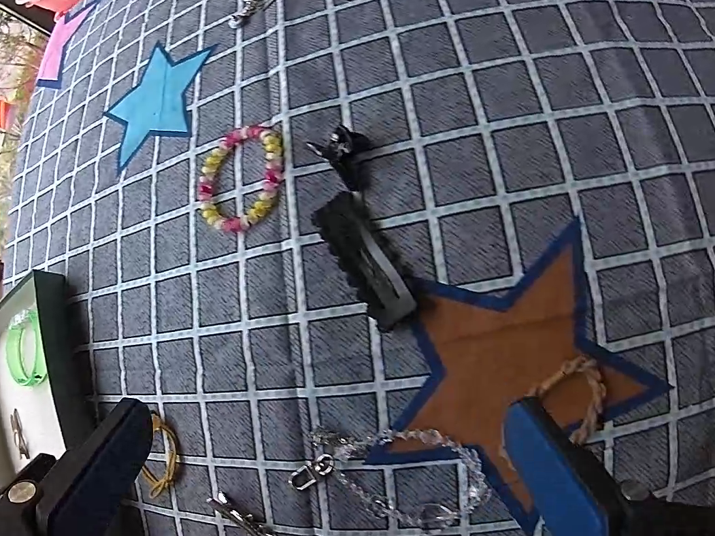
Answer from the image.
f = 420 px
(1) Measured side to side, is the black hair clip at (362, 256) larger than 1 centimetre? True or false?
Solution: True
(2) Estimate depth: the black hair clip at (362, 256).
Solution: About 22.4 centimetres
